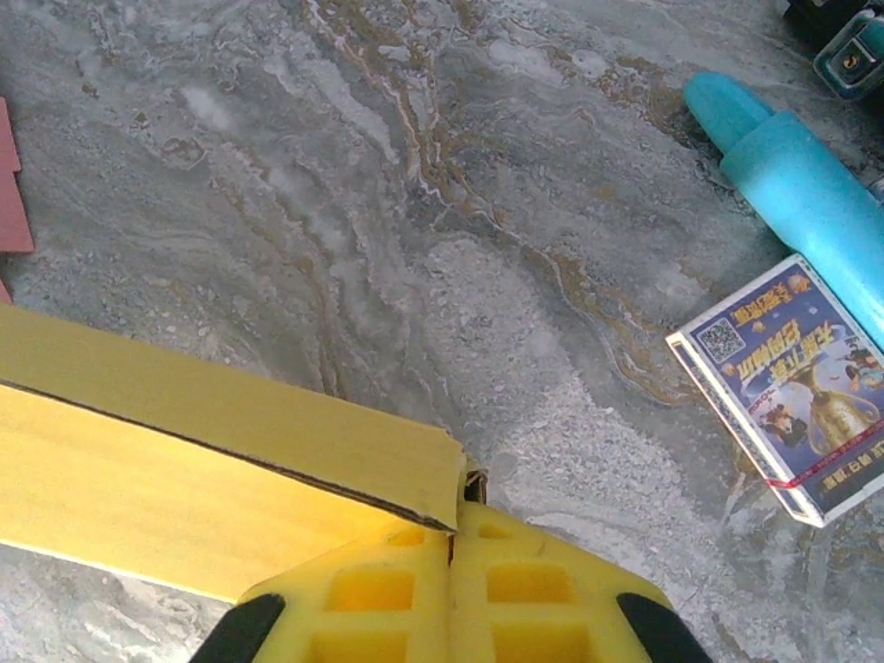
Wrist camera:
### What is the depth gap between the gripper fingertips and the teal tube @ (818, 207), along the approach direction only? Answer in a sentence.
Along where the gripper points, the separation between its tips and the teal tube @ (818, 207) is 13.6 centimetres.

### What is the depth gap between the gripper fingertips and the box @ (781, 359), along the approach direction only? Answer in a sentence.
Along where the gripper points, the separation between its tips and the box @ (781, 359) is 11.3 centimetres.

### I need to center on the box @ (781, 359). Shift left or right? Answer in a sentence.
The lateral correction needed for the box @ (781, 359) is to the right.

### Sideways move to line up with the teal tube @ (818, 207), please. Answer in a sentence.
The sideways correction needed to align the end effector with the teal tube @ (818, 207) is 14.4 centimetres to the right.

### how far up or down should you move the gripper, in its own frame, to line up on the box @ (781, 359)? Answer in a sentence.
In the end effector's frame, the vertical correction needed to align with the box @ (781, 359) is 2.6 centimetres down.

